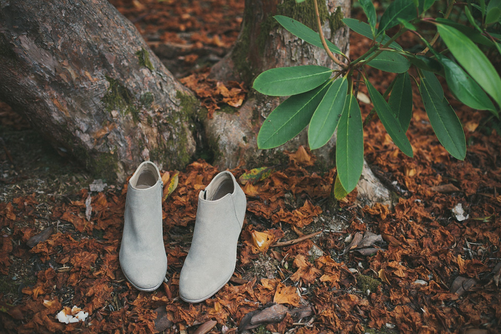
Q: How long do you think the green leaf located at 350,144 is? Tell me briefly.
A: Around 14.4 centimeters, longest side.
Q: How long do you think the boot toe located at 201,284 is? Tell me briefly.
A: Around 8.9 centimeters, longest side.
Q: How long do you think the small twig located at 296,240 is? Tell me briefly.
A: Around 9.8 centimeters, longest side.
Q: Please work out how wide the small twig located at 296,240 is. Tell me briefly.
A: That'd be about 0.7 centimeters.
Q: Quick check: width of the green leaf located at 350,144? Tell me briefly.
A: I'd estimate 4.0 centimeters.
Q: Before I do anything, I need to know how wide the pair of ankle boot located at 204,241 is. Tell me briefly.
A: It's about 19.2 centimeters across.
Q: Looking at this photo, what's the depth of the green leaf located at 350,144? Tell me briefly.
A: Somewhere near 62.5 centimeters.
